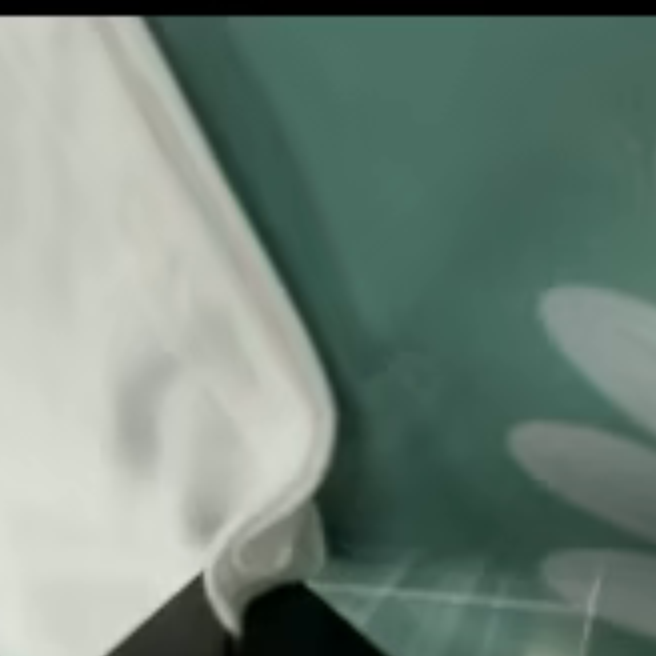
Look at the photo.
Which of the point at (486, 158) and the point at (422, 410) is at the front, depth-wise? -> point at (486, 158)
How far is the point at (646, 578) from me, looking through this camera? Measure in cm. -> 12.0
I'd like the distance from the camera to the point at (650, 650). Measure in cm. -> 12.7
